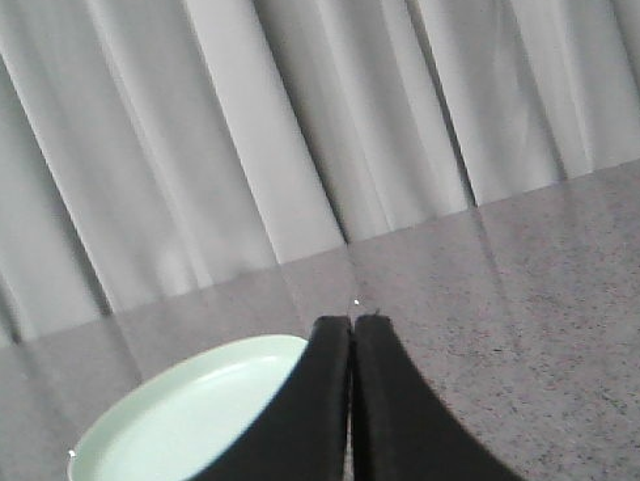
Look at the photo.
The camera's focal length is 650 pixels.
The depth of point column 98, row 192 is 84.9 cm.
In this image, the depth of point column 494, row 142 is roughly 75.3 cm.
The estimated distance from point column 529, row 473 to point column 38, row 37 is 73.8 cm.
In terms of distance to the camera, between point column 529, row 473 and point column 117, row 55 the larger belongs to point column 117, row 55.
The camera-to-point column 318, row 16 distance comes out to 75.4 cm.
